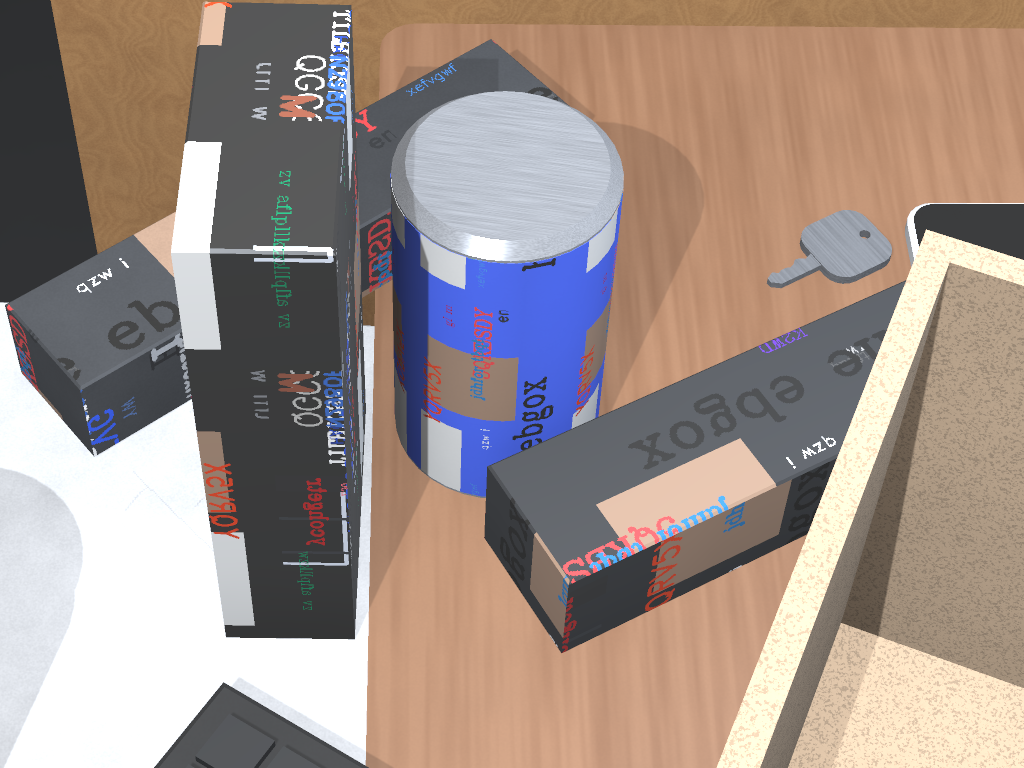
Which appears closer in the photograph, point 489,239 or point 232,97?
point 232,97

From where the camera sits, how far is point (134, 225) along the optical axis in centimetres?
115.5

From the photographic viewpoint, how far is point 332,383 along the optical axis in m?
0.533

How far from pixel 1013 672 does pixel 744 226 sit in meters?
0.197

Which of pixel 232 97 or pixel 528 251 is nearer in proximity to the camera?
pixel 232 97

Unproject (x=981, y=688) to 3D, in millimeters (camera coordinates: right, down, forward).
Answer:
(141, 91, 626)

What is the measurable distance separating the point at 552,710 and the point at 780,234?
0.209 metres

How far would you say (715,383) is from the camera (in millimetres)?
647

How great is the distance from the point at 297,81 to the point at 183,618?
188 millimetres

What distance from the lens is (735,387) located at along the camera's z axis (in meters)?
0.646

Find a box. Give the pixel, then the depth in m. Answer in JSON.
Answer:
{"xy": [275, 312], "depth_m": 0.510}

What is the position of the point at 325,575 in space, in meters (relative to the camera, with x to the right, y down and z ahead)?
(-0.054, 0.055, 0.604)

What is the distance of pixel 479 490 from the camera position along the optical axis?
658 millimetres

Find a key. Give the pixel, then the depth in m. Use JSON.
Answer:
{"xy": [838, 250], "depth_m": 0.732}

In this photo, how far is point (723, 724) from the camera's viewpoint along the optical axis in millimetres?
619

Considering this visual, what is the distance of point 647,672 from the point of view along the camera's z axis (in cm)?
62.9

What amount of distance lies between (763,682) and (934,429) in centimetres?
14.4

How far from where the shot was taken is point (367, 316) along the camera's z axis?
3.958 feet
